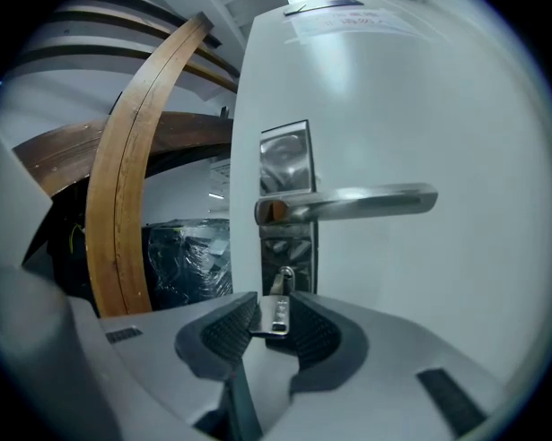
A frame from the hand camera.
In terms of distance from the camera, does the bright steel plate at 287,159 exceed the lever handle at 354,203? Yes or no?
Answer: yes
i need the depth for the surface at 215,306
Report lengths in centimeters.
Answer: about 7.4 cm
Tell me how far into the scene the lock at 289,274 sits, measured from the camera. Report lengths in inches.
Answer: about 5.8 in
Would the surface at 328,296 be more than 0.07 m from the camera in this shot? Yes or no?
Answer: yes
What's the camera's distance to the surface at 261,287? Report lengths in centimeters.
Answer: about 16.6 cm
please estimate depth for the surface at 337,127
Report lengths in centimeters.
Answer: about 13.3 cm
